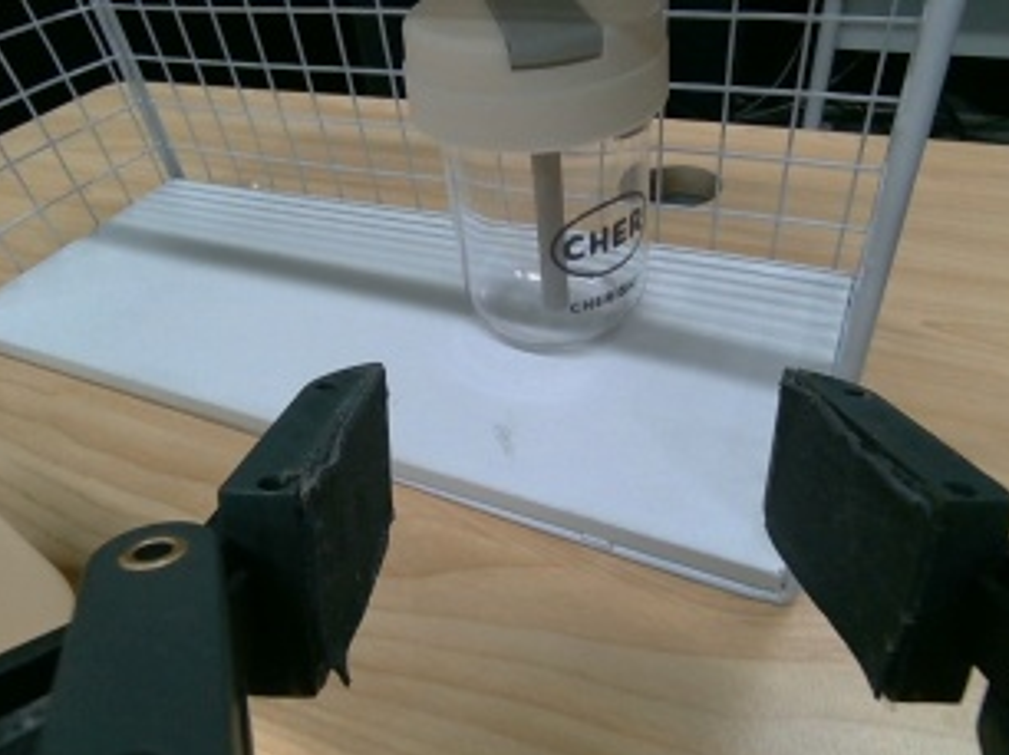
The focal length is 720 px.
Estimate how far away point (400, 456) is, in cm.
24.4
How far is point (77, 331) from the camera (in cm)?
32.4
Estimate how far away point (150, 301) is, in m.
0.336
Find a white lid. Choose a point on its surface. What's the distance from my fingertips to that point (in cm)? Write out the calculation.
Where the fingertips would meet: pixel (579, 437), depth ~ 11.2 cm
White lid: pixel (486, 107), depth ~ 20.3 cm
Forward = object depth - fingertip depth = 20.3 - 11.2 = 9.1 cm
Right of the fingertips ~ -1.9 cm
Down from the fingertips ~ -8.8 cm
Straight-line distance = sqrt(forward**2 + right**2 + down**2) = sqrt(9.1**2 + (-1.9)**2 + (-8.8)**2) = 12.8 cm
